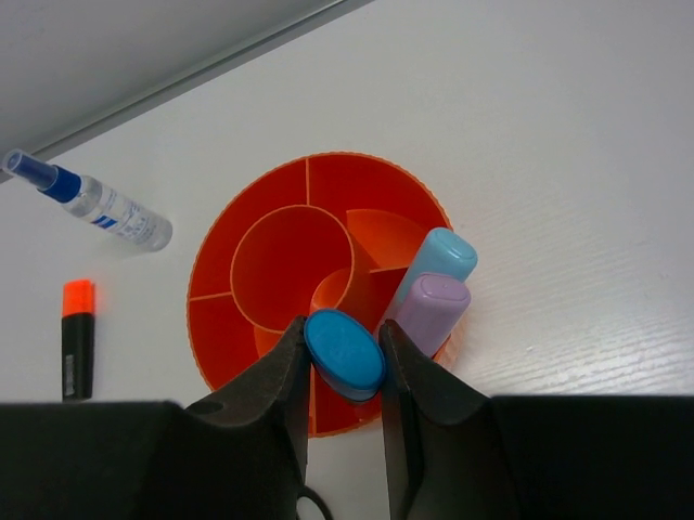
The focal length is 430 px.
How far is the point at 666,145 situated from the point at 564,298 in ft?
0.401

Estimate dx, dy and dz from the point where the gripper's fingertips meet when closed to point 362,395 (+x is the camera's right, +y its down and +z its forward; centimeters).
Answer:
(0.5, 1.3, -3.3)

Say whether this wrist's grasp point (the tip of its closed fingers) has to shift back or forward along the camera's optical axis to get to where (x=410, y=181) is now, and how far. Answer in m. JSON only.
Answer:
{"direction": "forward", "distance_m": 0.067}

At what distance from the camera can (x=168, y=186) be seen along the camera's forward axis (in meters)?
0.397

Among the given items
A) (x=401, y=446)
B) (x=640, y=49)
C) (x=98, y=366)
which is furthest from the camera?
(x=98, y=366)

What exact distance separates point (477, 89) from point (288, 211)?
0.210 metres

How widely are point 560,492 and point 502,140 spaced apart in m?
0.313

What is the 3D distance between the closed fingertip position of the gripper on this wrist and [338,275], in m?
0.132

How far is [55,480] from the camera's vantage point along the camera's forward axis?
0.031 meters

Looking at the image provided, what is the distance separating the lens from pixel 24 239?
437mm

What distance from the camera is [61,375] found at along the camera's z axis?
0.364m

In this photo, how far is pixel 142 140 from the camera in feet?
1.410

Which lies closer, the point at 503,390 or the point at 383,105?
the point at 503,390

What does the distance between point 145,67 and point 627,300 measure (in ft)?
1.662

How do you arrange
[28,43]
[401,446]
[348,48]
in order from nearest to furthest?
1. [401,446]
2. [348,48]
3. [28,43]

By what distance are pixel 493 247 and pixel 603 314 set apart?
0.077m

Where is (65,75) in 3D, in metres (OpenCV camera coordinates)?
(-0.310, -0.203, 0.455)

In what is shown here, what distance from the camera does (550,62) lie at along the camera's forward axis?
0.318 meters

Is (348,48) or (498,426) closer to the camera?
(498,426)

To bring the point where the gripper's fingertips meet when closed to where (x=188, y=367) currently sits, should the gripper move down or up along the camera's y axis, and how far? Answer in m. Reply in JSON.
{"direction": "down", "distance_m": 0.058}

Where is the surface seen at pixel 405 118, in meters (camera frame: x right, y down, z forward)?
(0.042, -0.116, 0.341)

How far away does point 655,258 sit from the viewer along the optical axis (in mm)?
254

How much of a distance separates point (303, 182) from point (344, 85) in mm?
168

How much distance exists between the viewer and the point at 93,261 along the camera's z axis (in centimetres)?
39.7

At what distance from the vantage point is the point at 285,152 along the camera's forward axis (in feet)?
1.205

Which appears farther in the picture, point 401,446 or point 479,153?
point 479,153

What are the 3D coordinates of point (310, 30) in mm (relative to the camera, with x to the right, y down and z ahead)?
(-41, -229, 417)
